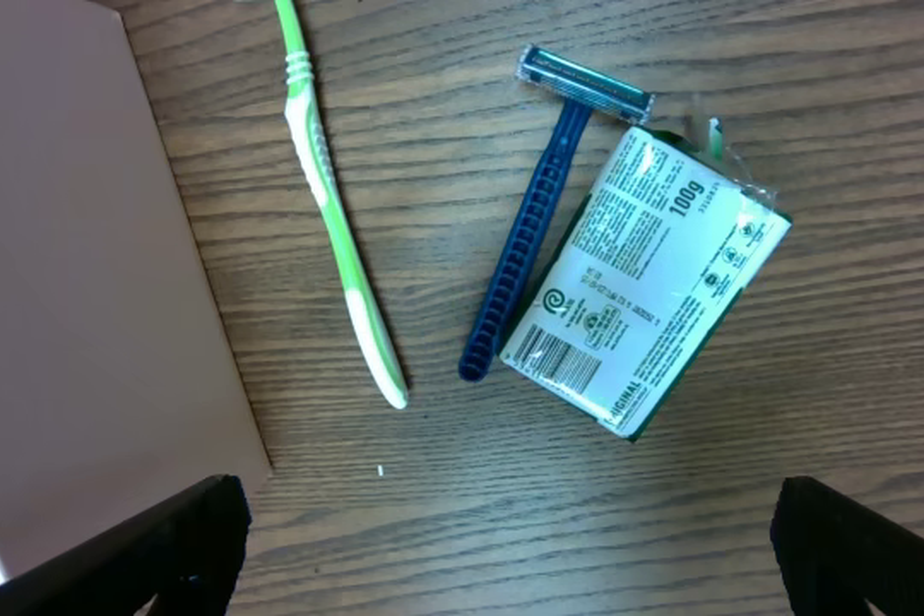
Query: In gripper-forward terms, how far away is the blue razor at column 592, row 91 from the tips? Tell me briefly.
Result: About 112 millimeters, forward only.
Query: how far forward must the claw go to be level with the toothbrush at column 303, row 112
Tell me briefly.
Result: The toothbrush at column 303, row 112 is 127 millimeters ahead.
Query: Looking at this frame, should the TCP go left to align with the toothbrush at column 303, row 112?
Result: yes
Query: In the wrist camera image, does the gripper need to move up or down to point straight at the blue razor at column 592, row 91? Tell me briefly.
Result: Looks like up.
Query: Should the end effector go left or right so it's aligned with the blue razor at column 592, row 91? Tell me briefly.
Result: Right for the blue razor at column 592, row 91.
